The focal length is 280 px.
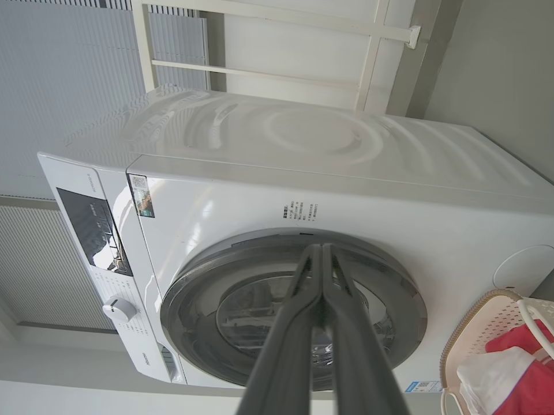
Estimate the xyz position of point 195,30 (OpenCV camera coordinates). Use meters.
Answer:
(-0.304, -0.670, 1.161)

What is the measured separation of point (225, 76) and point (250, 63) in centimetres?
11.8

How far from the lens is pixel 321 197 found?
0.384 meters

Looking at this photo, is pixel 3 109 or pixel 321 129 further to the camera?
pixel 3 109

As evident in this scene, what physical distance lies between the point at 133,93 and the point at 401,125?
42.02 inches

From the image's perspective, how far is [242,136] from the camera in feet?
1.700

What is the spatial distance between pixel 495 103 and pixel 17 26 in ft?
5.348

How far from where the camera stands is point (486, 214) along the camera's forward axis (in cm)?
37.3

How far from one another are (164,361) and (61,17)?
4.124 ft

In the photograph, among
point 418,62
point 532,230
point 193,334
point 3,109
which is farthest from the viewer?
point 3,109

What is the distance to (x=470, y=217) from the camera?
378 mm

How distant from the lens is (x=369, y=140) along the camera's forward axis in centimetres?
56.5

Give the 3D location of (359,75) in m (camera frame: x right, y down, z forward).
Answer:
(0.342, -0.551, 1.187)

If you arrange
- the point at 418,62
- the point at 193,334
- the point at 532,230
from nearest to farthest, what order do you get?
1. the point at 532,230
2. the point at 193,334
3. the point at 418,62

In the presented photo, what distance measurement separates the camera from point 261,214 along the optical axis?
0.408 meters

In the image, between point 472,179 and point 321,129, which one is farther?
point 321,129

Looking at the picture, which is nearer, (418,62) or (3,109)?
(418,62)

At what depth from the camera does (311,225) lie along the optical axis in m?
0.409

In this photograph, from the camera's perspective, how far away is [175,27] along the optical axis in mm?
1159

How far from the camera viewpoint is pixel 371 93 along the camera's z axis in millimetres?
1241

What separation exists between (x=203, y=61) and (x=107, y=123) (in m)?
0.823

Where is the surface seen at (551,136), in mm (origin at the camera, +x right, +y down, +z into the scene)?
(526, -141, 488)

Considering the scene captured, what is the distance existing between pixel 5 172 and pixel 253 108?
4.775 ft
